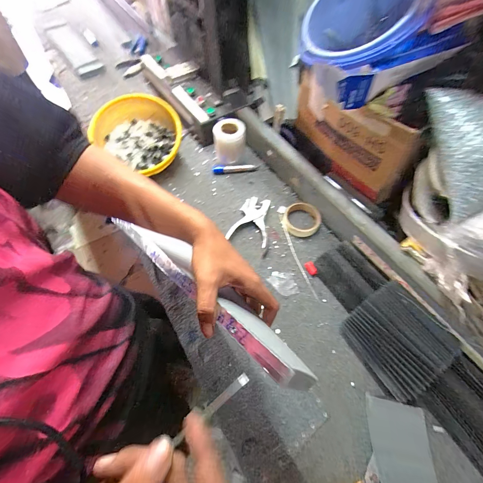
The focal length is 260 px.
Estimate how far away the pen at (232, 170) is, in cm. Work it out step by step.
Opposite edges: (212, 170), (257, 169)
Real size across the view ≈ 12.7 cm
Size in pixels = √((257 − 212)² + (170 − 169)²) = 45 px
Depth = focal length × real size ÷ size in pixels = 260 × 12.7 ÷ 45 = 73.4 cm
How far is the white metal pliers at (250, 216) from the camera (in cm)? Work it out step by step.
Opposite edges: (226, 238), (270, 200)
Real size across the view ≈ 14.3 cm
Size in pixels = √((270 − 226)² + (238 − 200)²) = 58 px
Depth = focal length × real size ÷ size in pixels = 260 × 14.3 ÷ 58 = 64.1 cm
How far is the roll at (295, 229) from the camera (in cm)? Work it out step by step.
Opposite edges: (282, 220), (321, 220)
Real size across the view ≈ 9.6 cm
Size in pixels = 321 − 282 = 39 px
Depth = focal length × real size ÷ size in pixels = 260 × 9.6 ÷ 39 = 64.0 cm
